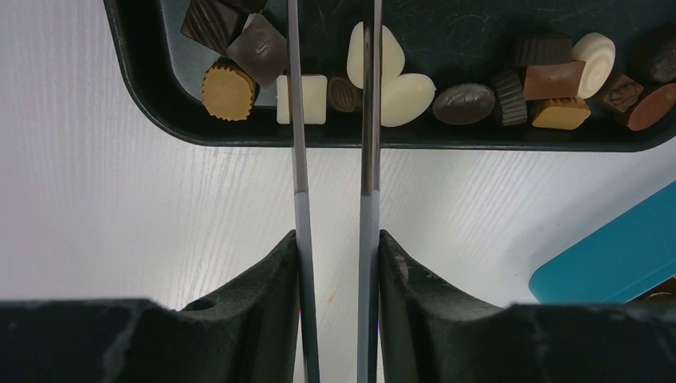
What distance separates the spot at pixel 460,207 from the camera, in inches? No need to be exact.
The depth is 10 inches.

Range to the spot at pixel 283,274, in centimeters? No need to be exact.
The camera is 10 centimeters from the spot at pixel 283,274.

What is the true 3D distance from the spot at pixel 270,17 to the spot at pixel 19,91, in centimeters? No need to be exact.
About 14 centimeters, straight-line.

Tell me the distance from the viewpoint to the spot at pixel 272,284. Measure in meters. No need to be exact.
Close to 0.09 meters.

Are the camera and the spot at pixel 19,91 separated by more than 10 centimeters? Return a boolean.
True

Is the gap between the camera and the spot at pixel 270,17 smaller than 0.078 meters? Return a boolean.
False

